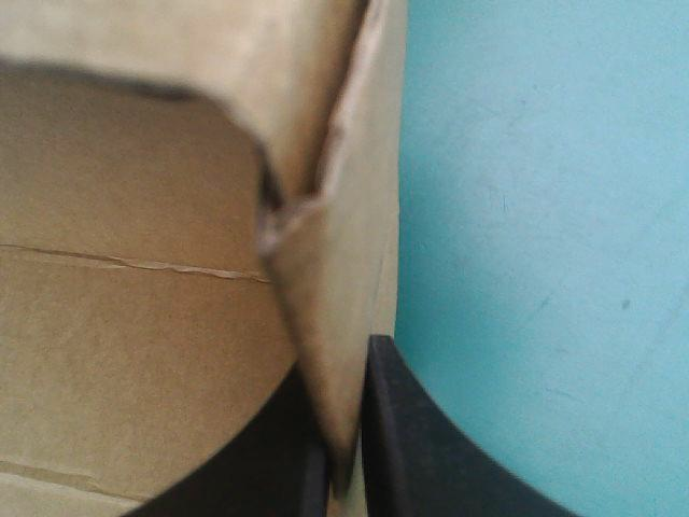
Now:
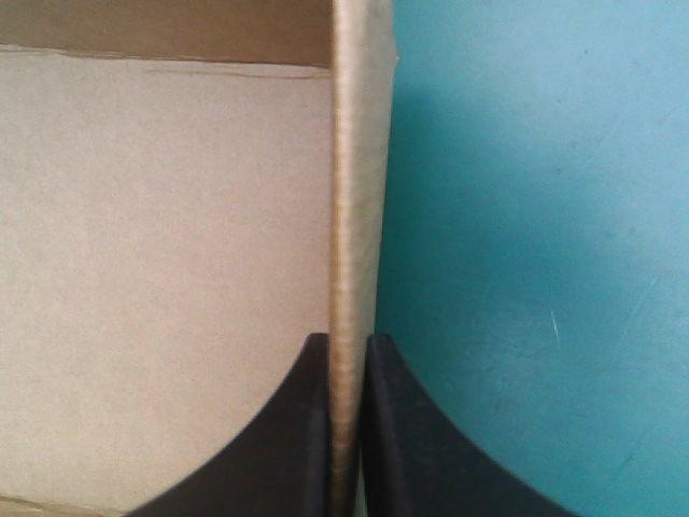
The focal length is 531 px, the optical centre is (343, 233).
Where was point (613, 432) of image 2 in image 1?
[538, 281]
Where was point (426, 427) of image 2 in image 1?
on the gripper
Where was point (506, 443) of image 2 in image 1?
[462, 289]
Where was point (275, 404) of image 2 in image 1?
on the gripper
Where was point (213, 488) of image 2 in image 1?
on the gripper
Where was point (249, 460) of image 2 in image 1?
on the gripper
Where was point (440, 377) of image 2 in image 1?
[422, 237]
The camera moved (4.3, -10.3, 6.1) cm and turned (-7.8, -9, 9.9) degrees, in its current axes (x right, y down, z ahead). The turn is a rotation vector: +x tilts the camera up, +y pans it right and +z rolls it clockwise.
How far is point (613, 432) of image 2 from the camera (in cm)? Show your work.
Same point in image 1: (538, 281)
Lens distortion: small
Corrected for the turn = (538, 281) rotated by (7.8, 9, -9.9) degrees = (639, 165)
Disparity in y = 165 - 432 = -267 px
Pixels from centre = 165 - 233 = -68 px
Depth = (focal length · move down - pixels from centre · move ahead) / disparity = (531 · (-10.3) - (-68) · 6.1) / (-267) = (-5469.3 - (-414.8)) / (-267) = -5054.5 / (-267) = 18.9 cm
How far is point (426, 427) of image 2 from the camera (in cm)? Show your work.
Same point in image 1: it moves with the camera, so can't triangulate
Estimated depth ≈ 8.2 cm
